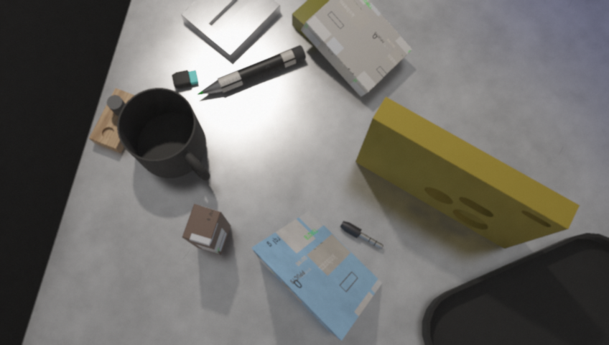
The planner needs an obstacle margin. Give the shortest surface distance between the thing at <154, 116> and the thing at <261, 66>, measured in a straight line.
0.025 metres.
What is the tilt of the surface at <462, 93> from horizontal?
0°.
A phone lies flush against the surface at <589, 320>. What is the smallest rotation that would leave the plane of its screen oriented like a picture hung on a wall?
90°.
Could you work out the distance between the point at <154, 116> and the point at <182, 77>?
0.058 metres.
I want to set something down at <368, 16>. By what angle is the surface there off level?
16°.
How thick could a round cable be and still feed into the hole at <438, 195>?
0.033 metres.
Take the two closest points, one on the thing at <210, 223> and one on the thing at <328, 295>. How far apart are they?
0.043 metres.
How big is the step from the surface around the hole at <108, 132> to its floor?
0.004 metres.
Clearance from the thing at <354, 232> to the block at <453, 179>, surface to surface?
0.067 metres.
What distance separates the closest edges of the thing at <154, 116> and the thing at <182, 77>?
0.030 metres.
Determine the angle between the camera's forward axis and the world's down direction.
15°.
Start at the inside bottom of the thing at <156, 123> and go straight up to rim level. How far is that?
0.069 metres.
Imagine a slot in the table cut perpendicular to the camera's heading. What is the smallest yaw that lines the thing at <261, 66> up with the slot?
24°.
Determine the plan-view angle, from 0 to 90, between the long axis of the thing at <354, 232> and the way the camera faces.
64°.
